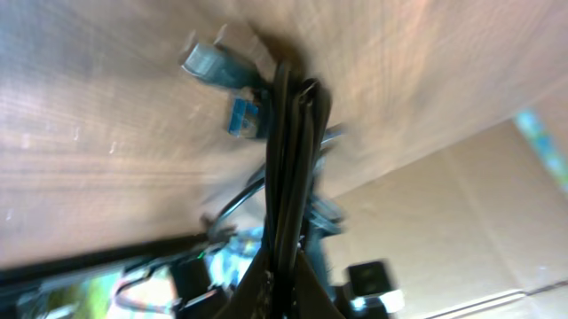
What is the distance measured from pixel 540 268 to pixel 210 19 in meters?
0.98

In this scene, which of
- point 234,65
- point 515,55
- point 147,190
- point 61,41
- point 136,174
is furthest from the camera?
point 515,55

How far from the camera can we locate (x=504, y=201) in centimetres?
76.8

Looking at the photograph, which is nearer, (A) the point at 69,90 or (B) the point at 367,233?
(A) the point at 69,90

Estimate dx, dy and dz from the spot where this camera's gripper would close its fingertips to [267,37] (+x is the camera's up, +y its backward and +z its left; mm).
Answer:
(79, -11, 5)

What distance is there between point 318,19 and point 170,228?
0.33 meters

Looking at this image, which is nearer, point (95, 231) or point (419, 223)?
point (95, 231)

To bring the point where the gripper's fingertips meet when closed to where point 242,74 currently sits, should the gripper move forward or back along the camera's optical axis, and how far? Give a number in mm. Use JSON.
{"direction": "forward", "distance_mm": 19}

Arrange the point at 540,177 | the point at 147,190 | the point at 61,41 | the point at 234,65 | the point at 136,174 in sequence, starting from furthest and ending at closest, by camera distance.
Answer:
the point at 540,177 → the point at 147,190 → the point at 136,174 → the point at 234,65 → the point at 61,41

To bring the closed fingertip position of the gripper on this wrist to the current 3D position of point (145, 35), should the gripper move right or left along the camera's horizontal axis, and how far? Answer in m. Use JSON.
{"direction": "left", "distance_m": 0.040}

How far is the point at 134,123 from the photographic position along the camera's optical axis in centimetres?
12.4

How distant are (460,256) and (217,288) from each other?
67.8cm

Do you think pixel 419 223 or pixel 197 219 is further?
pixel 419 223

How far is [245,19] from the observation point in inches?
3.69

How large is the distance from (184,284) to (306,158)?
43.6 cm

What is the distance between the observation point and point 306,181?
8.6cm

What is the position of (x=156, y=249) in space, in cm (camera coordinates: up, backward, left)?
(-12.6, -40.4, 18.0)

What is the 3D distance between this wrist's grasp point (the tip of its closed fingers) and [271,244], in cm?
1.7

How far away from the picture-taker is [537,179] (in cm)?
75.0

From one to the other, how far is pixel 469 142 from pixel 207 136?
86.8 centimetres

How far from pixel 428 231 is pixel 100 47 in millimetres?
909

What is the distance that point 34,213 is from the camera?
0.17m

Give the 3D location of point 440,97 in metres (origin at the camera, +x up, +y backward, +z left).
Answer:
(0.063, -0.285, -0.155)

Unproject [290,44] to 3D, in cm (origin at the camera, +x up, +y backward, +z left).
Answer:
(4.6, -11.5, -0.2)

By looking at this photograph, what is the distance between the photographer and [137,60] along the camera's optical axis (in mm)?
92

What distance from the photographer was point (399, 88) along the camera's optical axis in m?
0.21

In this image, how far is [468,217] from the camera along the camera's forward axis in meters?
0.79
